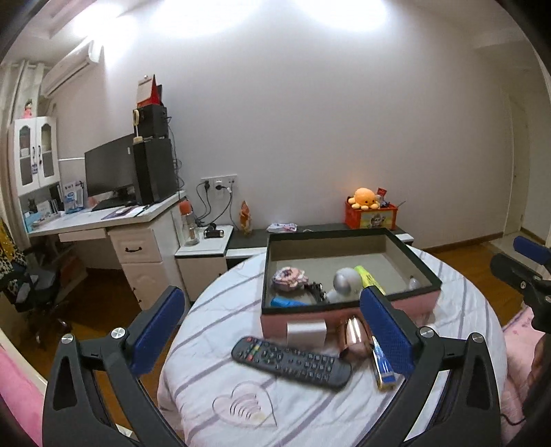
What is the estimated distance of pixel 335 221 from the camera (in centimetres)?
146.7

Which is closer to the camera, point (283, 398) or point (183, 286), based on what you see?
point (283, 398)

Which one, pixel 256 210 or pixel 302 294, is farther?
pixel 256 210

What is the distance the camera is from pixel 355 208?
1.225 m

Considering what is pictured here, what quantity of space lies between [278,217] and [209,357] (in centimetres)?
124.7

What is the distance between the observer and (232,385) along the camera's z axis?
0.625ft

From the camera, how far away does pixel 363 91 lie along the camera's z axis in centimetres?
113.0

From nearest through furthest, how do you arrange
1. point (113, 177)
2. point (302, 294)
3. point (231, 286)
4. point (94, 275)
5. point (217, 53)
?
point (302, 294), point (231, 286), point (217, 53), point (113, 177), point (94, 275)

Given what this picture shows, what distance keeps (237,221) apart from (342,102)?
1.084m

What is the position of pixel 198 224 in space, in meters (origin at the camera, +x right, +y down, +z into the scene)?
(-0.492, -0.010, 1.418)

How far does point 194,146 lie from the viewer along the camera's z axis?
1.256 m

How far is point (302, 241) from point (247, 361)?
289 mm

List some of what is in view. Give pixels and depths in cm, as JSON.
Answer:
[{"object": "monitor", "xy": [110, 169], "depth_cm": 111.7}, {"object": "white striped cloth", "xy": [240, 405], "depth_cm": 16.5}, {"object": "silver block", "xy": [306, 331], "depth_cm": 23.3}, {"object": "blue-gold packet", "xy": [382, 364], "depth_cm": 18.3}, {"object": "red box", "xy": [370, 214], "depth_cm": 122.3}, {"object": "white round toy", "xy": [344, 281], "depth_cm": 27.4}]

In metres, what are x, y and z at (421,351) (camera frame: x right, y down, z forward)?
(0.055, 0.046, 0.052)

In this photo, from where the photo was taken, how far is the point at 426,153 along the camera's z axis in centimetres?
127.5

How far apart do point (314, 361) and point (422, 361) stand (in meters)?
0.199

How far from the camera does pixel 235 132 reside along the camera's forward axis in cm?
123.5

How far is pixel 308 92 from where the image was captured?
3.757 ft
